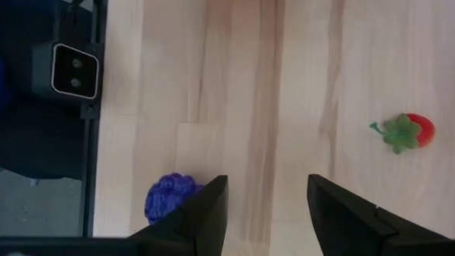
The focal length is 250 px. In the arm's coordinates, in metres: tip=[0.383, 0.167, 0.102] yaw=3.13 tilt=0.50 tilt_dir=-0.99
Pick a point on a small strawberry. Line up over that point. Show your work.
Small strawberry: at (409, 133)
Going straight down, the gripper lands at: (292, 170)
Error right in the image ≈ 0.083 m
Error up in the image ≈ 0.028 m
Image right, in the arm's axes = (cos(yaw), sin(yaw)) = (cos(3.13), sin(3.13)) = (-1.000, 0.012)
Image up, in the arm's axes = (-sin(yaw), cos(yaw)) = (-0.012, -1.000)
Move = error right * image right + error up * image up = 0.083 * (-1.000, 0.012) + 0.028 * (-0.012, -1.000) = (-0.083, -0.027) m
New position = tip + move = (0.383, 0.167) + (-0.083, -0.027) = (0.300, 0.140) m
Length of the move = sqrt((-0.083)^2 + (-0.027)^2) = 0.087 m
Lined up before the move (within 0.02 m)? 0.087 >= 0.02, so no
